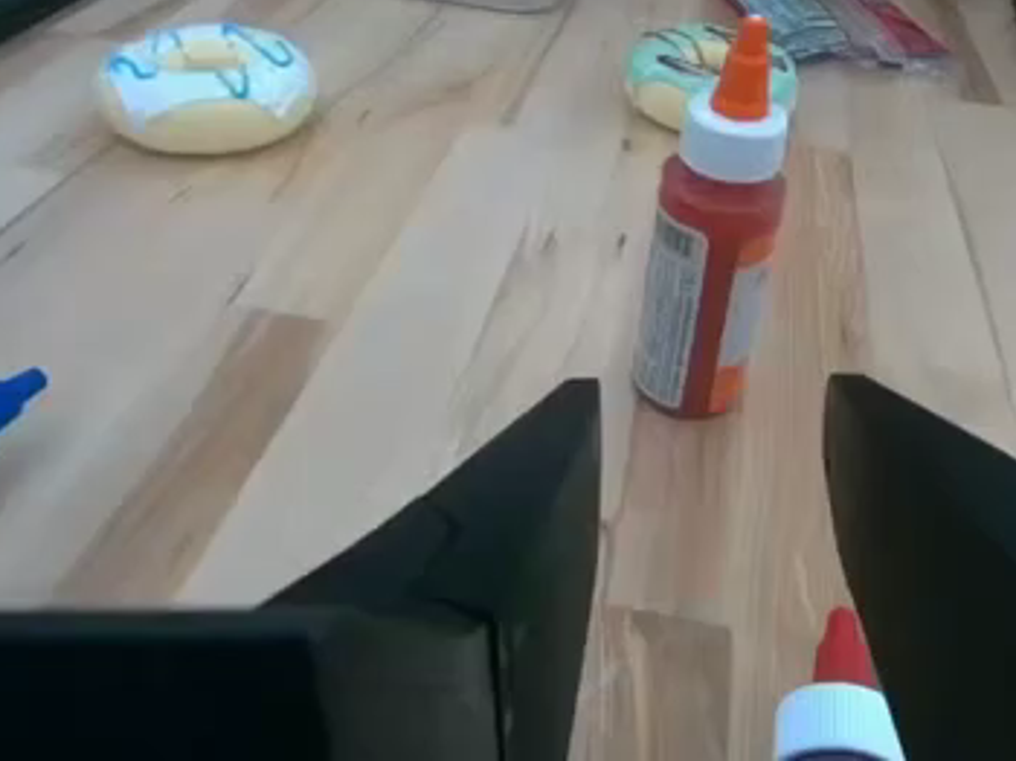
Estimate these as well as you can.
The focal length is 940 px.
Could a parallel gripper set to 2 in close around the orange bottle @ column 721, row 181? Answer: yes
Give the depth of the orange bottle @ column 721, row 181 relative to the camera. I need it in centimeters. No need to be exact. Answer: 24
